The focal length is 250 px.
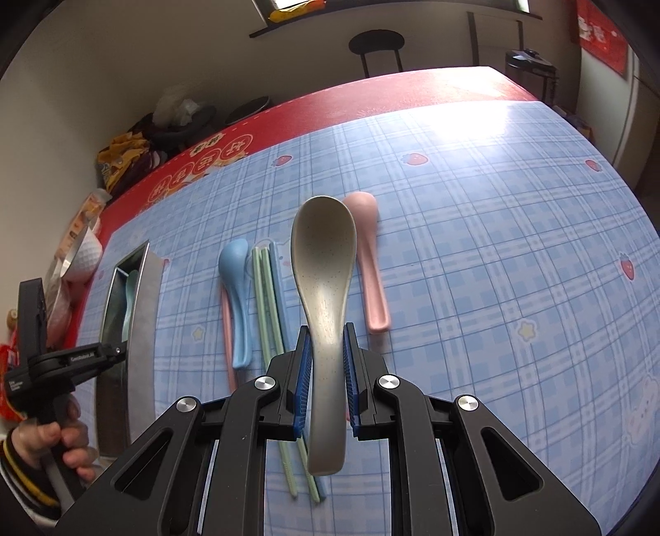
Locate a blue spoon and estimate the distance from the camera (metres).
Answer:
(237, 288), 0.225 metres

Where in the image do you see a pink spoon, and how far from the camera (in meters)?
[367, 256], 0.200 meters

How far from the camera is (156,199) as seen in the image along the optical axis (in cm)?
43.9

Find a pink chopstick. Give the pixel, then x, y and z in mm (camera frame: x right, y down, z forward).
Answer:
(226, 330), at (-88, 50, 211)

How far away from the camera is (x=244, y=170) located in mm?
352

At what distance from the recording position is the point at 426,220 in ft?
0.685

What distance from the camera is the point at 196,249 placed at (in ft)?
0.961

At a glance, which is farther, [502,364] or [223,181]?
[223,181]

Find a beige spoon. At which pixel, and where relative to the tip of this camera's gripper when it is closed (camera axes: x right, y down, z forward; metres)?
[324,264], offset (-0.002, -0.042, 0.003)

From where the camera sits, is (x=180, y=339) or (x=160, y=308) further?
(x=160, y=308)

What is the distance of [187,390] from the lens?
0.198 m

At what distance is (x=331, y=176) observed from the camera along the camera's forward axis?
27.8 centimetres

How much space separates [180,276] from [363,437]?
0.292 meters

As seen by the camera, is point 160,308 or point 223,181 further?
point 223,181

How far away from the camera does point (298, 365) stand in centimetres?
8.9

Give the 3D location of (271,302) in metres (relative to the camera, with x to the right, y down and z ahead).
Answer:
(-0.045, 0.024, 0.210)

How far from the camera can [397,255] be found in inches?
7.91

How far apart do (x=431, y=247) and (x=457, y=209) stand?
0.164 feet

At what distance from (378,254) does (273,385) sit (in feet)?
0.504

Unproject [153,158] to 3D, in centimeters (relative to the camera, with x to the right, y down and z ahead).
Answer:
(-66.2, -44.2, 74.4)

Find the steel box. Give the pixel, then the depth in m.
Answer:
[139, 313], 0.229 m

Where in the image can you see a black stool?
(377, 45)

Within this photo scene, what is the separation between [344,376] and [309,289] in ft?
0.152
